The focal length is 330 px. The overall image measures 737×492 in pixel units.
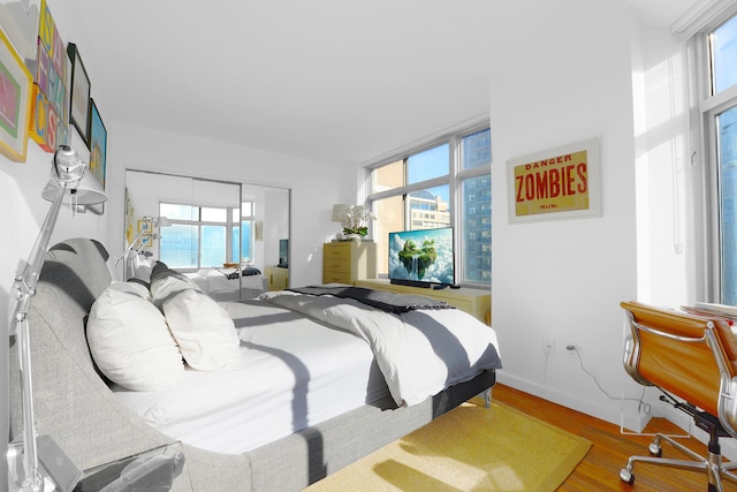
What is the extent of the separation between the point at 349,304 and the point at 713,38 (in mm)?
2941

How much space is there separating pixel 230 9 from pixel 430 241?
2.73m

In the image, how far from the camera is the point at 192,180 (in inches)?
173

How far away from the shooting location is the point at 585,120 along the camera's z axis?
235cm

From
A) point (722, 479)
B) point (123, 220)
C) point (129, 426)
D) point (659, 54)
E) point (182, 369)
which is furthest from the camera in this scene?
point (123, 220)

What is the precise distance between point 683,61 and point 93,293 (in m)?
3.67

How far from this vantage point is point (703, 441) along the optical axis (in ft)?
6.33

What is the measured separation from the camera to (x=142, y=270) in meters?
3.36

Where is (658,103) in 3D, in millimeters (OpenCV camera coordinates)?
(1926, -950, 2215)

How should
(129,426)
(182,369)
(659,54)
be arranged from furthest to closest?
(659,54) → (182,369) → (129,426)

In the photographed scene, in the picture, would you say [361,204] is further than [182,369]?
Yes

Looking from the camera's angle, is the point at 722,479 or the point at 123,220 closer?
the point at 722,479

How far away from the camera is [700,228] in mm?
2215

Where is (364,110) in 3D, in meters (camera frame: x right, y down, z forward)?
(-0.04, -1.46, 3.59)

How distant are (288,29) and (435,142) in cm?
252

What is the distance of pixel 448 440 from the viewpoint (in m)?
1.94

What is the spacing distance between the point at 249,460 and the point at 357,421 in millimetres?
500

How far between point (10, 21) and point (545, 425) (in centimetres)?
308

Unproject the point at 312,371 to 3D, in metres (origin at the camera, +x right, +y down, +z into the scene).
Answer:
(-0.24, 0.54, 1.43)

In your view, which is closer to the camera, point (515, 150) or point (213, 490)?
point (213, 490)

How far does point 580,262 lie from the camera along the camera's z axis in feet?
7.73

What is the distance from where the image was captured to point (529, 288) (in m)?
2.67

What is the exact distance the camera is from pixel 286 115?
12.2 feet
